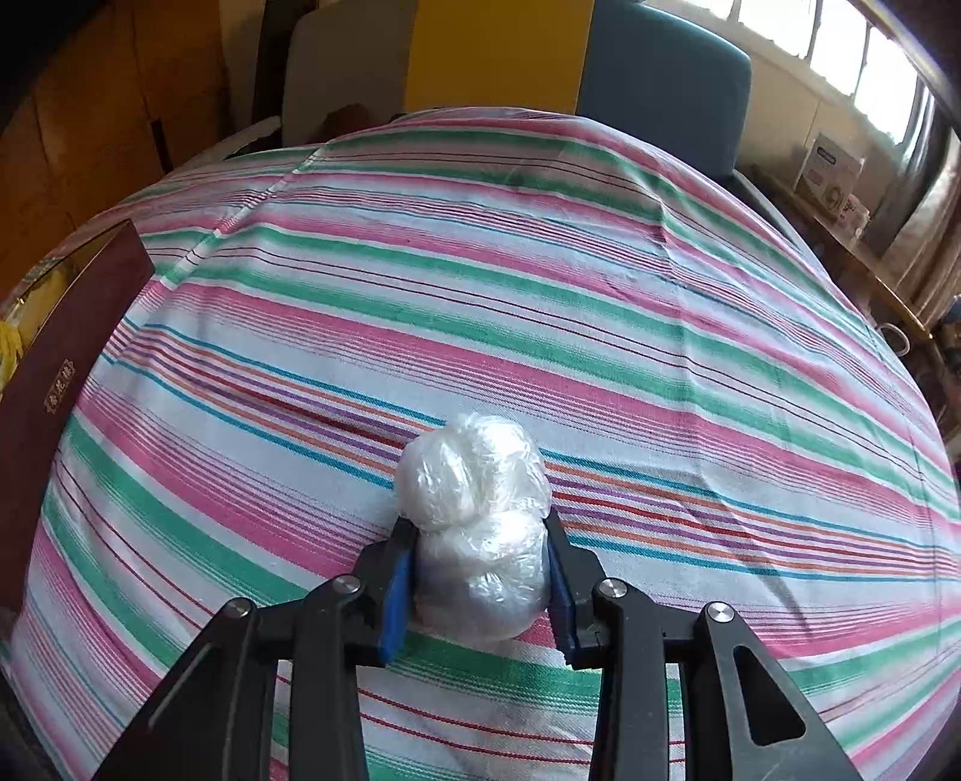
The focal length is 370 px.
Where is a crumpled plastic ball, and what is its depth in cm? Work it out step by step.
Location: (478, 522)
Edges: (419, 539), (542, 520)
Span in the image = √((542 - 419)² + (539 - 520)²) = 124 px
True span ≈ 3.4 cm
Depth = focal length · true span / span in the image = 370 · 3.4 / 124 = 10.1 cm
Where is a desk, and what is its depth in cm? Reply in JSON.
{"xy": [541, 288], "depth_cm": 19.1}
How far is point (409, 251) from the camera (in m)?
0.20
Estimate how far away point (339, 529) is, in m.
0.11
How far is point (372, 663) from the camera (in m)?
0.07
